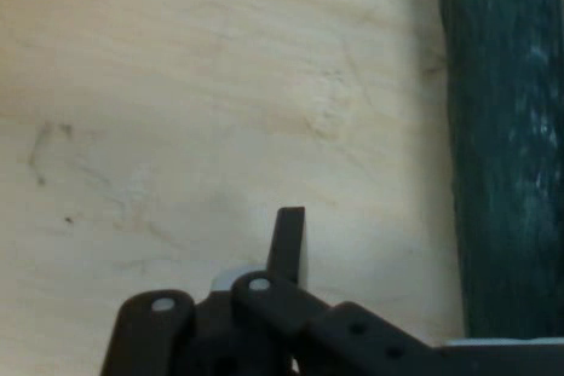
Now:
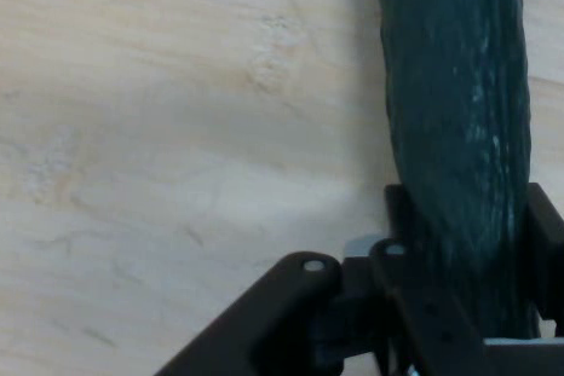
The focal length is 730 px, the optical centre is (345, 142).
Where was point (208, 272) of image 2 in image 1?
hidden
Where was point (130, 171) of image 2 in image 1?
[200, 203]
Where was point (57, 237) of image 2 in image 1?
[133, 260]
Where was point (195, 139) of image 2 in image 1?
[259, 178]
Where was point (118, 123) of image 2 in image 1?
[191, 161]
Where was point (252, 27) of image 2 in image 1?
[312, 80]
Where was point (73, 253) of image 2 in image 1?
[147, 275]
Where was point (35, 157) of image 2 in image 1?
[117, 188]
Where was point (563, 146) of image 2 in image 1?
out of view
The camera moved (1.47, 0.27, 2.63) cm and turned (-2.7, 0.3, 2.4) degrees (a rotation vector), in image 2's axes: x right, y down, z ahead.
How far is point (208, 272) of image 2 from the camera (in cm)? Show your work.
Match in image 1: hidden, so can't triangulate
Depth: about 21.0 cm
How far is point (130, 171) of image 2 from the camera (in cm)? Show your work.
Match in image 1: (200, 203)
Lens distortion: small
Corrected for the turn = (200, 203) rotated by (2.7, -0.3, -2.4) degrees = (198, 175)
Parallax in x = 198 - 130 = 68 px
Pixels from centre = 198 - 345 = -147 px
Depth = (focal length * move right - pixels from centre * move ahead) / parallax = (730 * 1.47 - (-147) * 2.63) / 68 = (1073.1 - (-386.61)) / 68 = 1459.71 / 68 = 21.5 cm
